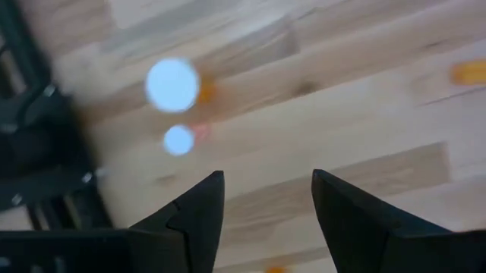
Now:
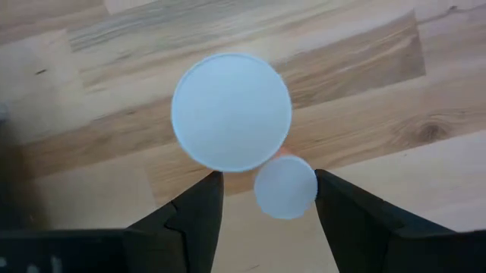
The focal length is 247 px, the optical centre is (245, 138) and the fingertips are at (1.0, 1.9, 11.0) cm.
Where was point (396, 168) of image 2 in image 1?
[286, 111]
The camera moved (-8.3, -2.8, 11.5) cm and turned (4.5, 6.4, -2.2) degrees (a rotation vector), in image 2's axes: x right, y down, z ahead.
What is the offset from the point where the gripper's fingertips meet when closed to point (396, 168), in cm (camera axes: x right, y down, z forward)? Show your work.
In image 1: (286, 111)
Lens distortion: small
Without the rotation = (286, 111) rotated by (-4.5, -6.4, 2.2) degrees = (259, 132)
Disparity in x = 259 − 396 = -137 px
Pixels from centre = 259 − 245 = 14 px
Depth = (focal length × move right − pixels from centre × move ahead) / disparity = (247 × (-8.3) − 14 × 11.5) / (-137) = (-2050.1 − 161) / (-137) = -2211.1 / (-137) = 16.1 cm
Right of the camera = (x − centre x) × depth / focal length = (396 − 245) × 16.1 / 247 = 9.8 cm
Down from the camera = (y − centre y) × depth / focal length = (168 − 138) × 16.1 / 247 = 2.0 cm
From the fingertips = (right, down, depth) − fingertips = (9.8, 2.0, 16.1) − (1.0, 1.9, 11.0) = (8.8, 0.1, 5.1) cm
Between the fingers? no
